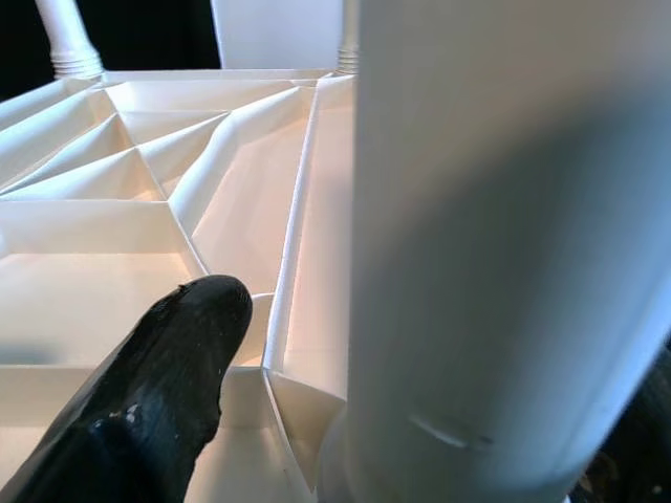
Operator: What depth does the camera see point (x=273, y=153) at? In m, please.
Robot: 0.291 m
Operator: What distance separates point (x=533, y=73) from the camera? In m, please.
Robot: 0.043 m
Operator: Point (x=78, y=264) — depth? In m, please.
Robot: 0.182 m
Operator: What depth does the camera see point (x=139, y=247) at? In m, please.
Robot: 0.191 m
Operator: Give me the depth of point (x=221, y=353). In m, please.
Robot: 0.080 m
